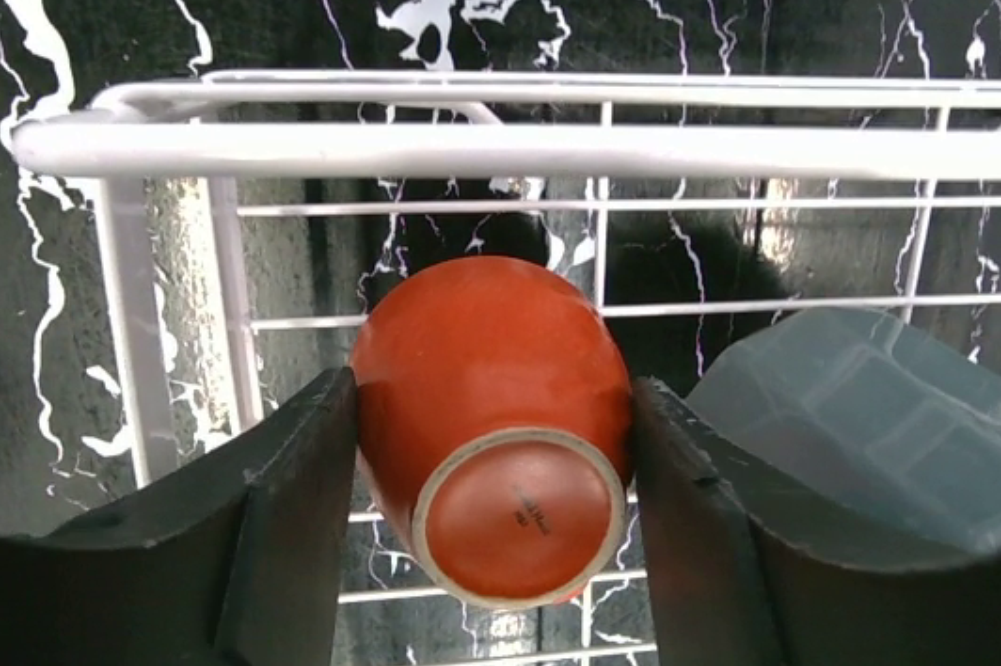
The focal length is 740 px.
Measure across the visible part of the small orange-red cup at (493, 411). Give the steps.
Physical size ~ 7.2 cm
Edges: (479, 256), (511, 608)
Apparent size = sqrt((511 - 479)**2 + (608 - 256)**2) = 353 px
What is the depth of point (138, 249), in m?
0.102
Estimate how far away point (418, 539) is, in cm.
12.7
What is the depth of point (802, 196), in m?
0.225
